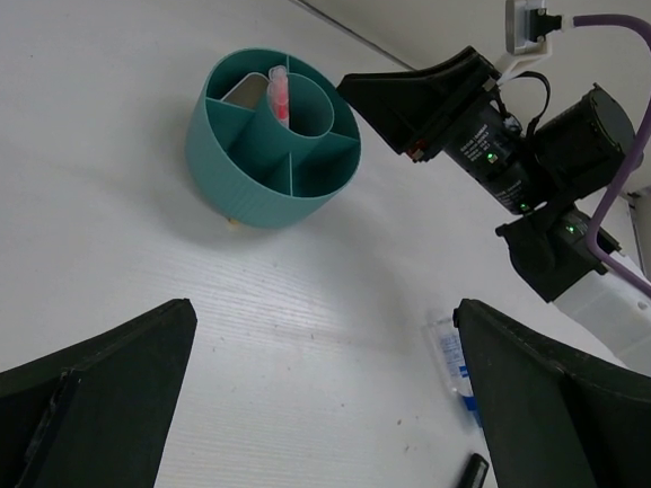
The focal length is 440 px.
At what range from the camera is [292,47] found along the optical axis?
55.2cm

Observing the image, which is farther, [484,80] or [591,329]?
[591,329]

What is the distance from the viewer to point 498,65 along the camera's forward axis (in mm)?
344

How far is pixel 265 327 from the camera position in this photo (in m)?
0.415

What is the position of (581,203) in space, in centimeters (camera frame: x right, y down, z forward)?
(46.0, -7.3, 77.4)

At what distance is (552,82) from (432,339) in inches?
18.02

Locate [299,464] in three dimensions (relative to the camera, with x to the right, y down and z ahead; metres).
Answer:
(-0.023, 0.198, 0.387)

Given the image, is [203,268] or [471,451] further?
[471,451]

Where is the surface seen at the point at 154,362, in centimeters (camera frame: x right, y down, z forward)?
(-4.6, 3.2, 11.8)

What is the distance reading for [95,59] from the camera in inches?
16.61

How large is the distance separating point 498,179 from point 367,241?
0.583 ft

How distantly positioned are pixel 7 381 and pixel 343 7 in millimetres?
642

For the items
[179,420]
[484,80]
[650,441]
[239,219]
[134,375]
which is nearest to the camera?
[650,441]

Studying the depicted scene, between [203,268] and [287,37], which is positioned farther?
[287,37]

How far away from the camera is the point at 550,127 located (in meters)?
0.335

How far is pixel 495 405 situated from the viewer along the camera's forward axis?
0.111 meters

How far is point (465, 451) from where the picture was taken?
478mm

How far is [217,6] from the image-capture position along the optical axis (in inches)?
20.30

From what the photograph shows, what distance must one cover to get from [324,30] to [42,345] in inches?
19.24

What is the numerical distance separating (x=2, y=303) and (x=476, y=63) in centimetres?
38.9

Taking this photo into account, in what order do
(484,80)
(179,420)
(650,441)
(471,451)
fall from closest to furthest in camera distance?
1. (650,441)
2. (484,80)
3. (179,420)
4. (471,451)

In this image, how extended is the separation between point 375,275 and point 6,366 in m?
0.340

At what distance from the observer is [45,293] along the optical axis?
340 mm
